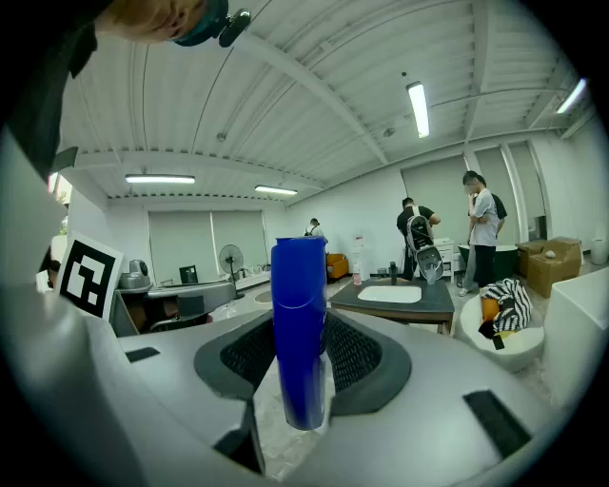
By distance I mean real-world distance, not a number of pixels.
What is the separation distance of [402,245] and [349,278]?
154.9cm

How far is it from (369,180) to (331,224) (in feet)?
5.29

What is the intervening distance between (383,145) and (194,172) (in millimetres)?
3763

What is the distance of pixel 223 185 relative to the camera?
10.331 ft

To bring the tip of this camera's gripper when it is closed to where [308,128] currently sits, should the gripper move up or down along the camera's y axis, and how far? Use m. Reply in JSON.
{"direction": "up", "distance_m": 1.713}

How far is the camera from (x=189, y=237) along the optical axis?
129.54 inches

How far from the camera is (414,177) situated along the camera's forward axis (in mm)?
2598

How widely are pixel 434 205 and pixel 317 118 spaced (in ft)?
9.41

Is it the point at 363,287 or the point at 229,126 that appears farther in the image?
the point at 229,126

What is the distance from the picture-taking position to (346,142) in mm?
2213

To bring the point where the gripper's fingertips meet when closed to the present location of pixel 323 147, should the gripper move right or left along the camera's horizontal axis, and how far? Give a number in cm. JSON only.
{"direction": "right", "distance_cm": 35.0}

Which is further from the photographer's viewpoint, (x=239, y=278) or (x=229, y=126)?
(x=239, y=278)

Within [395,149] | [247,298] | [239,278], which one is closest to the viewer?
[395,149]

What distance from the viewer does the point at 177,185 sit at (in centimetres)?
244.1

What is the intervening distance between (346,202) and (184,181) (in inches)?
145.06

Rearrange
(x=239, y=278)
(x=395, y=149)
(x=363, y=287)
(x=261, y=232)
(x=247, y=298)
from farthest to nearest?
(x=261, y=232)
(x=239, y=278)
(x=247, y=298)
(x=395, y=149)
(x=363, y=287)

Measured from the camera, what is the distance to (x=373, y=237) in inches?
131.85

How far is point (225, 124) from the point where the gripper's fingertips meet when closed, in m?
2.26

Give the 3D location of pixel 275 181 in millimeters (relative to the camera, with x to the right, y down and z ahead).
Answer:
(-743, -1530, 3502)

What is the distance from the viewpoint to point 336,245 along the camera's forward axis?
13.592 feet

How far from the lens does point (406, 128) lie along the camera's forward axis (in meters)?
1.78

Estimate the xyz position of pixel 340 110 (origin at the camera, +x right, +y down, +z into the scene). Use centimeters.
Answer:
(42.6, -154.4, 133.2)

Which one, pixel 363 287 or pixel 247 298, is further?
pixel 247 298

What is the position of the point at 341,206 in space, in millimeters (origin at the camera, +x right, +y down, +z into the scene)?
(1038, -948, 3912)

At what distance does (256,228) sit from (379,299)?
14.563 ft

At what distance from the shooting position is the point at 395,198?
2.90 metres

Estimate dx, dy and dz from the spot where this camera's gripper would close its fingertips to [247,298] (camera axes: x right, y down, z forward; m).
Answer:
(-1.399, 1.389, 3.188)
